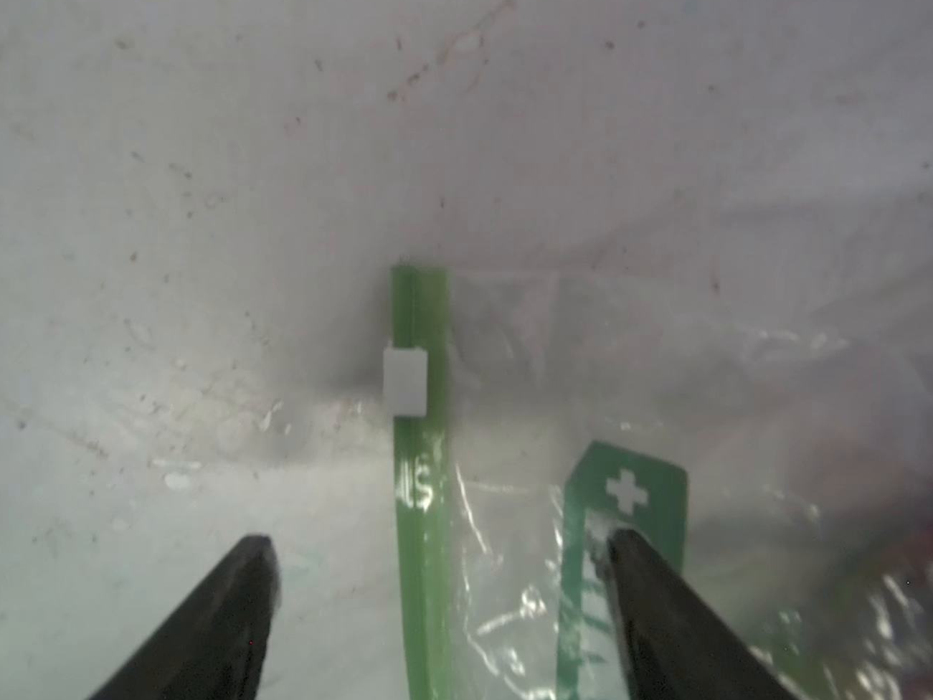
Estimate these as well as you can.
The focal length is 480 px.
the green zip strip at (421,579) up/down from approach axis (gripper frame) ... 0.04 meters down
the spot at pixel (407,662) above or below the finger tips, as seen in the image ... below
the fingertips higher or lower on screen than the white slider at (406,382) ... lower
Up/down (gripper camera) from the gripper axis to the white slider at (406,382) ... up
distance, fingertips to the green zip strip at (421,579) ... 0.04 meters
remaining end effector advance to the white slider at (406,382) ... 0.03 meters
